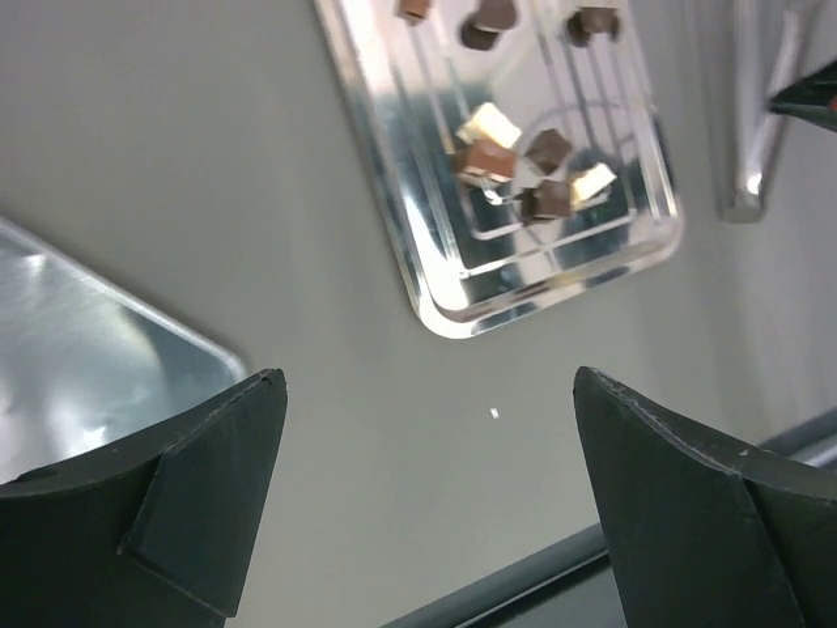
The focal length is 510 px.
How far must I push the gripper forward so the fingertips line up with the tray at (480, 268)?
191 millimeters
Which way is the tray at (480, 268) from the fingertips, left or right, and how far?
Right 38 millimeters
